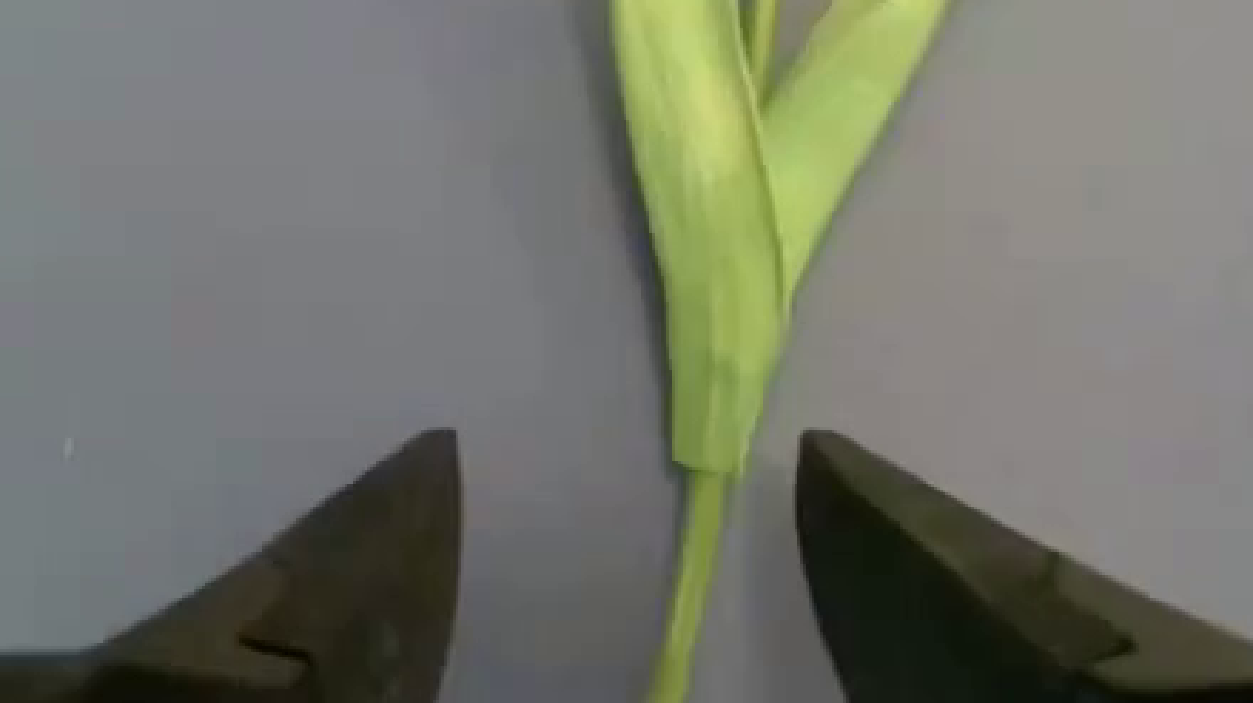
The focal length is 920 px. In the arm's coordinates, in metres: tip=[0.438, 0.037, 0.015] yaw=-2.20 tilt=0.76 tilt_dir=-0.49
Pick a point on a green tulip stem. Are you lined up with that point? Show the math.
Green tulip stem: at (710, 488)
Spot straight below the gripper: (641, 493)
Gap right in the picture ≈ 0.009 m
Gap up in the picture ≈ 0.000 m
Picture right, in the arm's axes = (cos(yaw), sin(yaw)) = (cos(-2.20), sin(-2.20)) = (-0.589, -0.808)
Picture up, in the arm's axes = (-sin(yaw), cos(yaw)) = (0.808, -0.589)
Move = gap right * picture right + gap up * picture up = 0.009 * (-0.589, -0.808) + 0.000 * (0.808, -0.589) = (-0.005, -0.007) m
Target = tip + move = (0.438, 0.037) + (-0.005, -0.007) = (0.433, 0.030) m
Length of the move = sqrt((-0.005)^2 + (-0.007)^2) = 0.009 m
Lined up (within 0.02 m)? 0.009 < 0.02, so yes
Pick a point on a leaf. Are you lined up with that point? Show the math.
Leaf: at (835, 98)
Spot straight below the gripper: (641, 493)
Gap right in the picture ≈ 0.029 m
Gap up in the picture ≈ 0.051 m
Picture right, in the arm's axes = (cos(yaw), sin(yaw)) = (cos(-2.20), sin(-2.20)) = (-0.589, -0.808)
Picture up, in the arm's axes = (-sin(yaw), cos(yaw)) = (0.808, -0.589)
Move = gap right * picture right + gap up * picture up = 0.029 * (-0.589, -0.808) + 0.051 * (0.808, -0.589) = (0.024, -0.053) m
Target = tip + move = (0.438, 0.037) + (0.024, -0.053) = (0.462, -0.016) m
Length of the move = sqrt(0.024^2 + (-0.053)^2) = 0.058 m
Lined up (within 0.02 m)? 0.058 >= 0.02, so no
